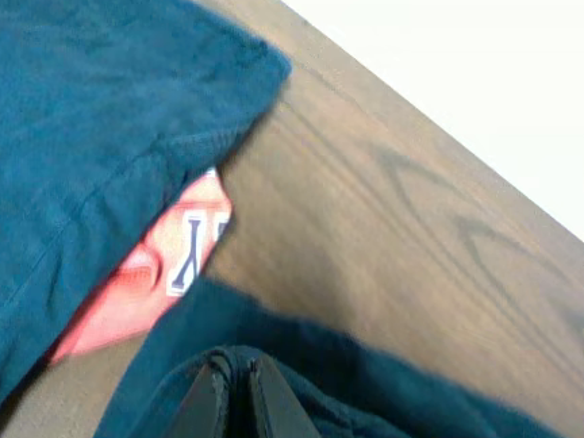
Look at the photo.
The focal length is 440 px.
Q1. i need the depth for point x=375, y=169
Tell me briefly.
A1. Depth: 38.4 cm.

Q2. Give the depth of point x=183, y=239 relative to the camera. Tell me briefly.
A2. 23.5 cm or so.

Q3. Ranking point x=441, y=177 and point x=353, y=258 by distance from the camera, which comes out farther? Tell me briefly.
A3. Point x=441, y=177 is further away.

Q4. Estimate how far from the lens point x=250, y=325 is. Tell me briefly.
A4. It's about 25.0 cm away.

